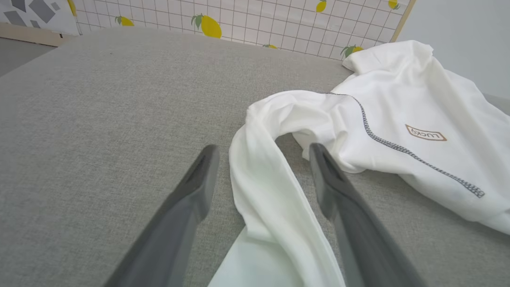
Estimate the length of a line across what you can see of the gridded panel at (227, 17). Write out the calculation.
Physical size: about 123.0 cm
Edges: (77, 17), (407, 17)
Apparent size = 407 - 77 = 330 px
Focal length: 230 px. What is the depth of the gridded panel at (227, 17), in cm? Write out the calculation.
Depth = focal length * physical size / apparent size = 230 * 123.0 / 330 = 85.7 cm
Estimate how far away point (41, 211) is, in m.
0.142
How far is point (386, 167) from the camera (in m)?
0.182
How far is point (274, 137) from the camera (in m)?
0.165
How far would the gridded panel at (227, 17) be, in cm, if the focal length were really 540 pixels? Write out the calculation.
Depth = focal length * physical size / apparent size = 540 * 123.0 / 330 = 201.3 cm
